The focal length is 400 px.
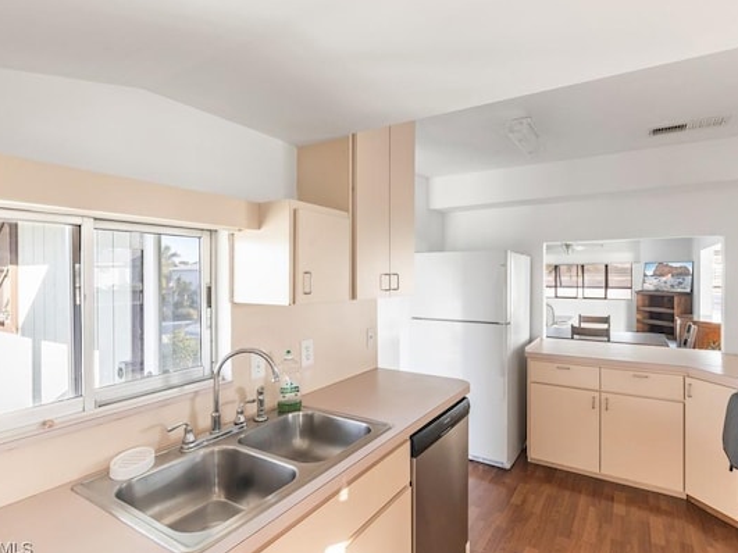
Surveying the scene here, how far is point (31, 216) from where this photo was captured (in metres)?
1.16

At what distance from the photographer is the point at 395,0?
35.0 inches

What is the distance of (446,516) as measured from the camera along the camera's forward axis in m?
1.85

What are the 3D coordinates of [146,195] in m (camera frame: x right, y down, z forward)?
(-0.67, -0.25, 1.22)

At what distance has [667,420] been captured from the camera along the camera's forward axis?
97.5 inches

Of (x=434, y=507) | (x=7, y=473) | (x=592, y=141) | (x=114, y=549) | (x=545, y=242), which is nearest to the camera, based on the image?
(x=114, y=549)

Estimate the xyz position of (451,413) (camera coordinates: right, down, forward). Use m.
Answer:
(0.39, 0.64, 1.85)

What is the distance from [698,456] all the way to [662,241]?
5.82 ft

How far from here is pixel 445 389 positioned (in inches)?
78.9

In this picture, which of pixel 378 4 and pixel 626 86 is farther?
pixel 626 86

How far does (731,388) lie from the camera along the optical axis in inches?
84.8

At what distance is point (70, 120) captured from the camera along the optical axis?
1.22 meters

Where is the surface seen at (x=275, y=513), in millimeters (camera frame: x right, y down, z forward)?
(-232, 593, 1010)

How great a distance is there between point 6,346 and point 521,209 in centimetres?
342

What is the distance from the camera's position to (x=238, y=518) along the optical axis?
3.22ft

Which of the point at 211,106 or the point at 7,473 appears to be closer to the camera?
the point at 7,473

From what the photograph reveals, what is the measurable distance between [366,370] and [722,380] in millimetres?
2038

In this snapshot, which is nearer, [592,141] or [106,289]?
[106,289]

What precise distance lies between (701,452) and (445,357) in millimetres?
1645

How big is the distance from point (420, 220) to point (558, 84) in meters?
2.18

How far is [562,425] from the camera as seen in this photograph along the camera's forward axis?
9.29ft

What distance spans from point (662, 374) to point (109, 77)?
3224 mm

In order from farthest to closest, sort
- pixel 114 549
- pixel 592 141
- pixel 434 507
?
1. pixel 592 141
2. pixel 434 507
3. pixel 114 549
